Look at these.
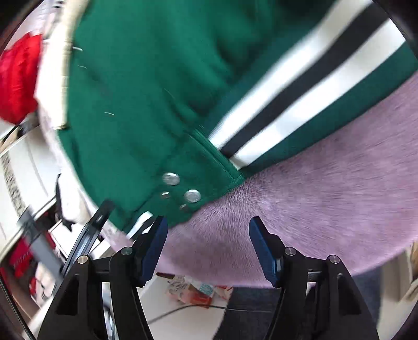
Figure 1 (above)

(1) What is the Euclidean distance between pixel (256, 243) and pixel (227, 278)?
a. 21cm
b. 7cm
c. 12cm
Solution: c. 12cm
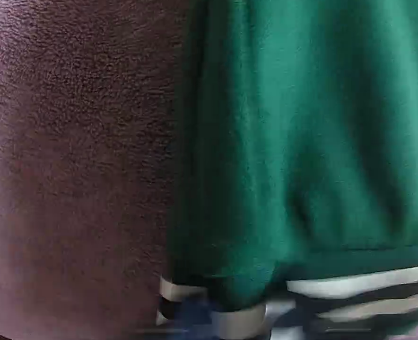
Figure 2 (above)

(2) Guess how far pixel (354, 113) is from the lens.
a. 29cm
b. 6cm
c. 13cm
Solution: c. 13cm
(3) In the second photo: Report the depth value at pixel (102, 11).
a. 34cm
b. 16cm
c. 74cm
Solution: b. 16cm
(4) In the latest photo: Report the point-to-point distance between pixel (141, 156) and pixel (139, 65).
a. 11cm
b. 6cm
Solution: b. 6cm
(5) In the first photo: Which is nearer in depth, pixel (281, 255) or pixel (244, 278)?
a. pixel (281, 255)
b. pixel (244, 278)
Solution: a. pixel (281, 255)
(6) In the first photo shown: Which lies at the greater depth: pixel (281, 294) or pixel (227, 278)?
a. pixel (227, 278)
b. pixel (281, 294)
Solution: a. pixel (227, 278)
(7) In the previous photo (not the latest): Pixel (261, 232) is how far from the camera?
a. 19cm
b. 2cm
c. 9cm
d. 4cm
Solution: c. 9cm
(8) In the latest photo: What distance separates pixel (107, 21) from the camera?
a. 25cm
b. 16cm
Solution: b. 16cm
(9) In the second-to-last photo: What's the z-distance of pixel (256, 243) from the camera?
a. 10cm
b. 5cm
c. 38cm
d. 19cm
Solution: a. 10cm
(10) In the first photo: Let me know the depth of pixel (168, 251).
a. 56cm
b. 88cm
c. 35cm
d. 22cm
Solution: d. 22cm
